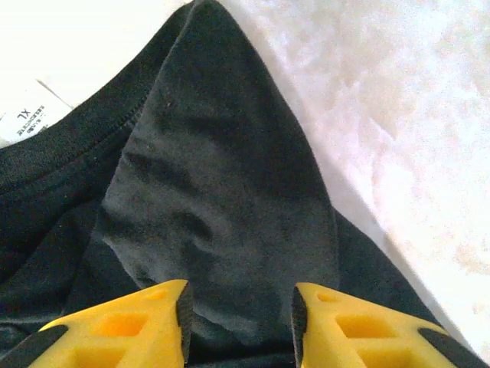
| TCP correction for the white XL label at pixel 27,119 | 10.1 cm left; 3.9 cm up |
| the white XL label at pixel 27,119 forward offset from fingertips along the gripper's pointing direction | 7.0 cm |
